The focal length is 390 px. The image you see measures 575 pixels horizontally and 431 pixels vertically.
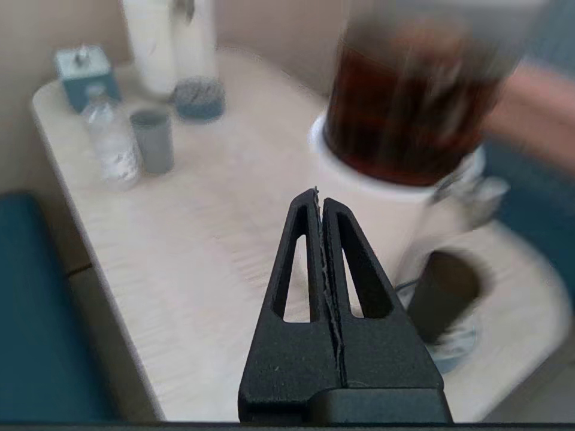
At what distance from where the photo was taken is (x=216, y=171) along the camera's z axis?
810 millimetres

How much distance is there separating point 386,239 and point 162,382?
0.330 m

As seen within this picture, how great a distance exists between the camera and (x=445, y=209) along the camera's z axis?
0.472 m

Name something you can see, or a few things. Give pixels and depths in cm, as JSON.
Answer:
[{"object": "cup", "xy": [442, 301], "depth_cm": 43.6}]

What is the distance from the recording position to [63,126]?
0.891 metres

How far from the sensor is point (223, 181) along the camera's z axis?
2.585 ft

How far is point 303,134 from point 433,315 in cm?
58.1

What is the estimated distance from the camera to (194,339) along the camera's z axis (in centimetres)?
53.4

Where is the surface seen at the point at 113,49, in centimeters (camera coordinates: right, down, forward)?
(-49.6, -47.4, 111.5)

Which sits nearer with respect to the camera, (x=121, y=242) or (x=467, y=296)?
(x=467, y=296)

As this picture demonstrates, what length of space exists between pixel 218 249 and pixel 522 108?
996 millimetres

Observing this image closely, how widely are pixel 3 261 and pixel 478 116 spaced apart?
1.075 m

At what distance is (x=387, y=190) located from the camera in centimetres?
43.2

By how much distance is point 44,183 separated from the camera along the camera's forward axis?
3.991 ft

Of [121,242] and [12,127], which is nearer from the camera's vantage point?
[121,242]

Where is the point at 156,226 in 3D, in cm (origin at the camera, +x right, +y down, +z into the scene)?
(-23.0, 1.9, 68.5)

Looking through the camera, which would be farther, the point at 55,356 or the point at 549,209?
the point at 549,209

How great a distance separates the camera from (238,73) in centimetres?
113.7
